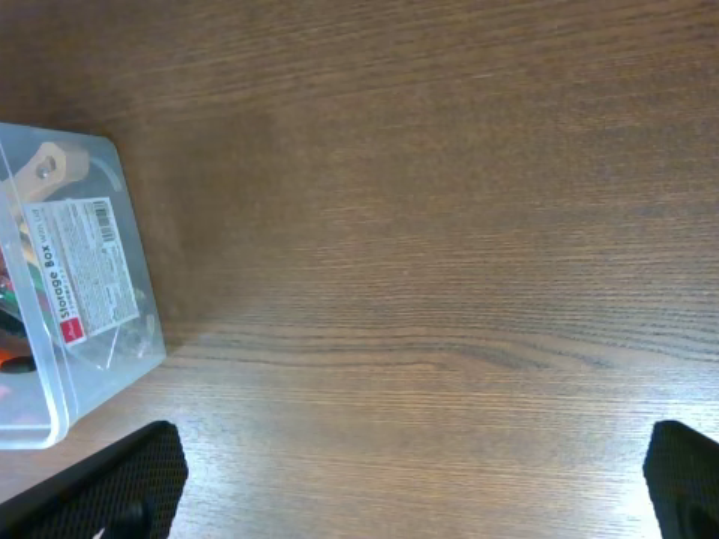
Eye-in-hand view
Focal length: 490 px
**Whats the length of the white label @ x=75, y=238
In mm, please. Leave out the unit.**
80

